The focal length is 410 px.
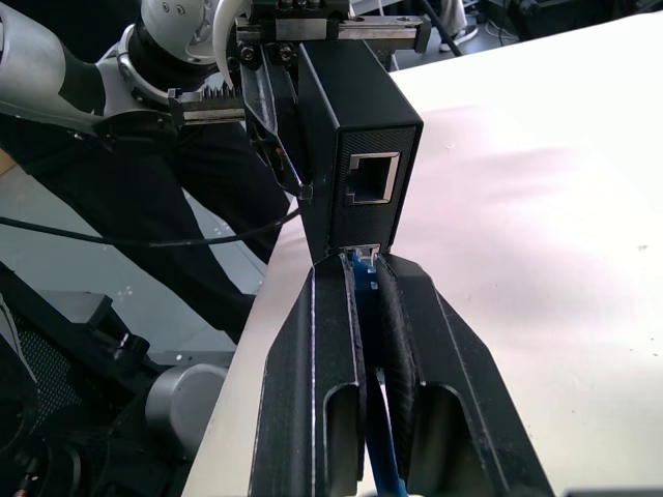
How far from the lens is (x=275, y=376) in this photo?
63mm

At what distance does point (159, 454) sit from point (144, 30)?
358 mm

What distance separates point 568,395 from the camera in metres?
0.179

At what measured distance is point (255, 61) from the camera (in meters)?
0.132

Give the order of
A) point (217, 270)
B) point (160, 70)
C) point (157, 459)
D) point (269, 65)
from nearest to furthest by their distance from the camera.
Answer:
point (269, 65), point (160, 70), point (157, 459), point (217, 270)

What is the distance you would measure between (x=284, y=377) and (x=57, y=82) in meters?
0.297

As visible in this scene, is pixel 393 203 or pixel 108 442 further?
pixel 108 442

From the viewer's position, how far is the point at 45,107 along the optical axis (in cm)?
26.9

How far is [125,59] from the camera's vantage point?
0.270m

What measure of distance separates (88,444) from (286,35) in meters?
0.379

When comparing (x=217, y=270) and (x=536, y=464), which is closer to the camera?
(x=536, y=464)

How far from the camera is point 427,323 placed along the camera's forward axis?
0.067 metres

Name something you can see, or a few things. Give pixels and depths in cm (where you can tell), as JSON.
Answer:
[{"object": "small black box", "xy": [358, 155], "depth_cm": 9.3}, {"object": "blue Ethernet cable", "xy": [365, 285]}]

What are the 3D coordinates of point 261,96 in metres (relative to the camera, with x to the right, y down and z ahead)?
(-0.019, -0.045, 0.122)

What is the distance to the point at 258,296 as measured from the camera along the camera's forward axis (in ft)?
1.013

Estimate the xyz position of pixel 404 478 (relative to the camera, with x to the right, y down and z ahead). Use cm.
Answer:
(1.3, 3.7, 6.5)

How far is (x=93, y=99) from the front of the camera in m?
0.285

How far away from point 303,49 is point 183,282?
2.486ft
